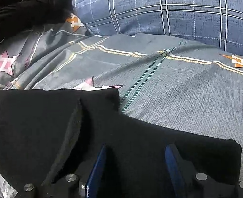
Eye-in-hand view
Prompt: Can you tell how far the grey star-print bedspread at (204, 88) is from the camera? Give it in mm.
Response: Approximately 182 mm.

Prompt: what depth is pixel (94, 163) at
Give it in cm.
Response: Approximately 8.7 cm.

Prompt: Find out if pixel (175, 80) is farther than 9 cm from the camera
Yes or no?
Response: Yes.

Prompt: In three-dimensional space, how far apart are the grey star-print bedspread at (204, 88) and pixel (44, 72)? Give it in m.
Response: Approximately 0.319 m.

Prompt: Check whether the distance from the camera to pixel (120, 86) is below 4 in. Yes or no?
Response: No.

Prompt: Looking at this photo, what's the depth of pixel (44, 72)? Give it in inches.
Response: Approximately 12.1 in.

